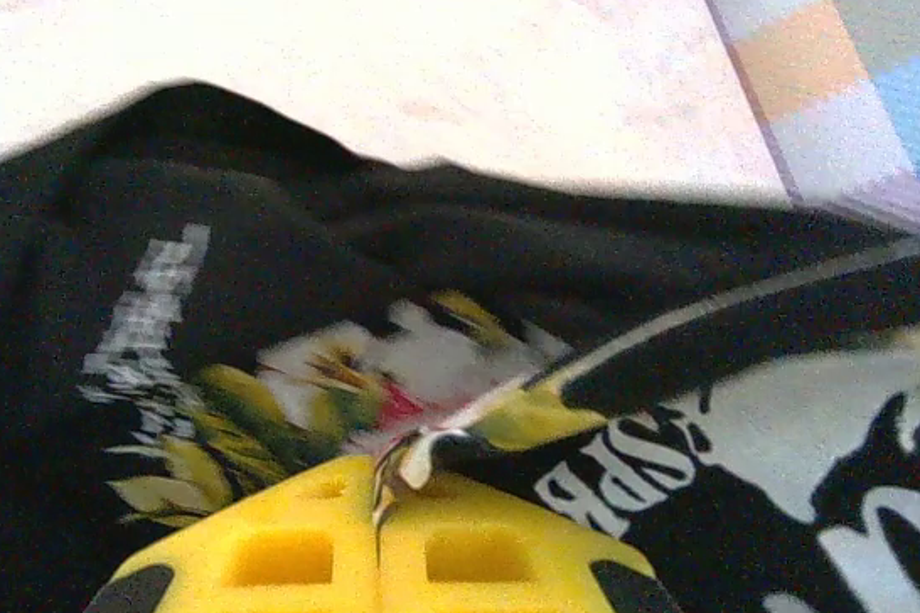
Which direction and how far sideways to align the fingertips with the t-shirt at x=14, y=344, in centimetres? Roughly is fine. Don't use digits. Answer: Left by nine centimetres.
Would moving the gripper 13 centimetres in its pointing direction leave it still before the t-shirt at x=14, y=344? Write 1 for yes and 0 for no. Answer: 0
